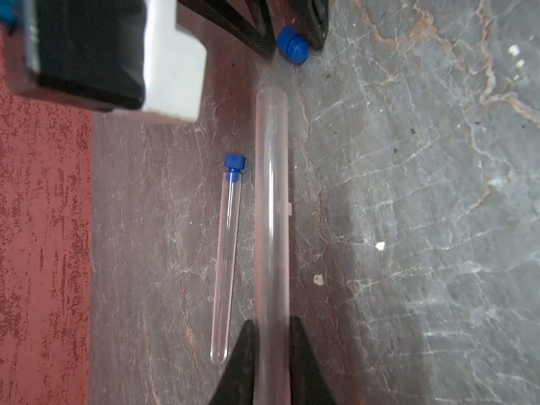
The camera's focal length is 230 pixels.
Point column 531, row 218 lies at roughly 88mm from the camera.
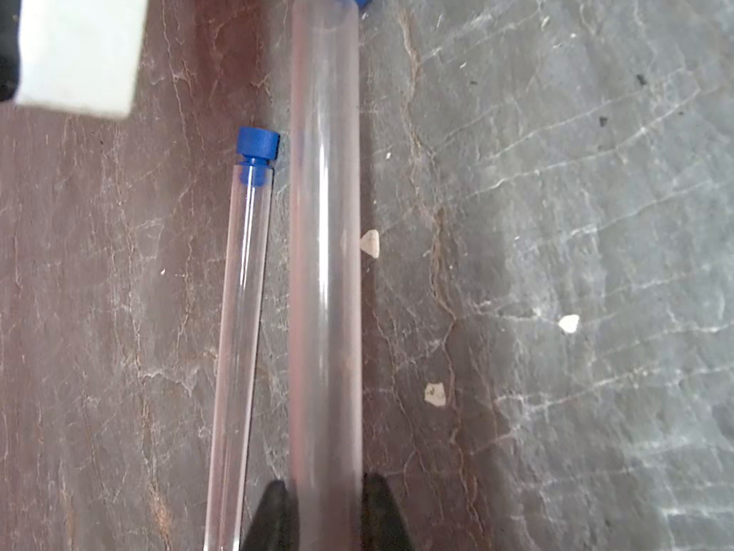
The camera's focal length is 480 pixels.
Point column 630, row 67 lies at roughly 119mm from the camera.
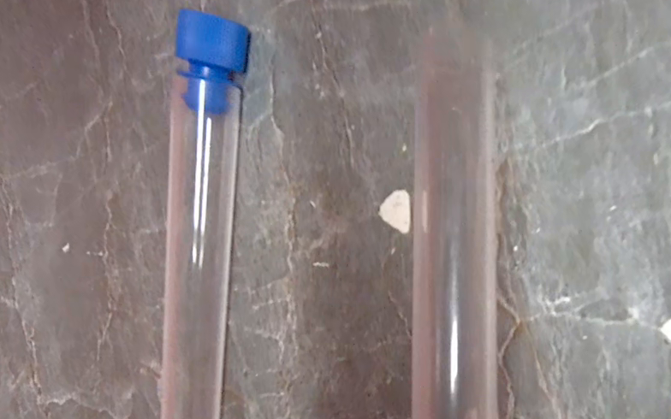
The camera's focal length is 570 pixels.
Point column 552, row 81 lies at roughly 111mm from the camera.
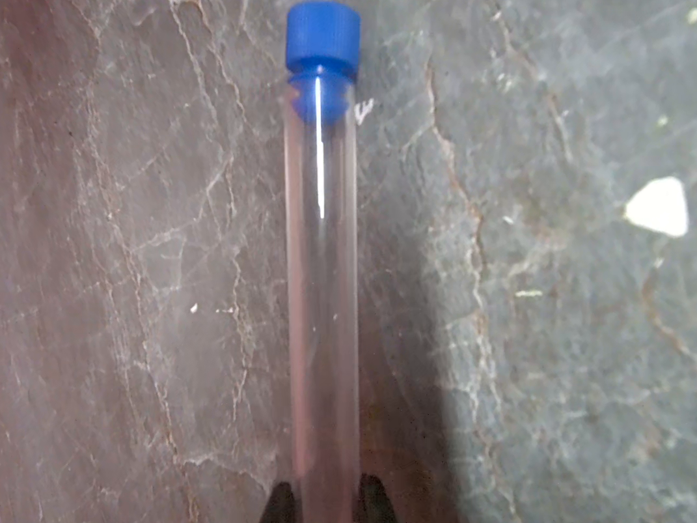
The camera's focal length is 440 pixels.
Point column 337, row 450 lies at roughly 90mm from the camera.
